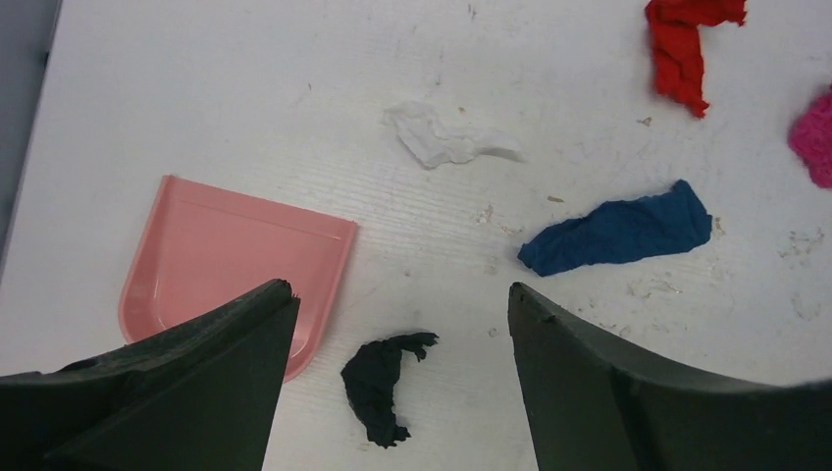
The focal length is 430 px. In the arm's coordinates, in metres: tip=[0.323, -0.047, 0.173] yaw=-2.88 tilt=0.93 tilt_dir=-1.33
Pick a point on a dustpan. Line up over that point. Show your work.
Dustpan: pixel (235, 255)
Where the gripper would land: (401, 273)
Error right in the image ≈ -0.122 m
Error up in the image ≈ 0.012 m
Image right, in the arm's axes = (cos(yaw), sin(yaw)) = (cos(-2.88), sin(-2.88)) = (-0.966, -0.259)
Image up, in the arm's axes = (-sin(yaw), cos(yaw)) = (0.259, -0.966)
Move = error right × image right + error up × image up = -0.122 × (-0.966, -0.259) + 0.012 × (0.259, -0.966) = (0.121, 0.020) m
New position = tip + move = (0.323, -0.047) + (0.121, 0.020) = (0.444, -0.027) m
Distance to move = √(0.121² + 0.020²) = 0.123 m
Already lined up (within 0.02 m)? 0.123 ≥ 0.02, so no
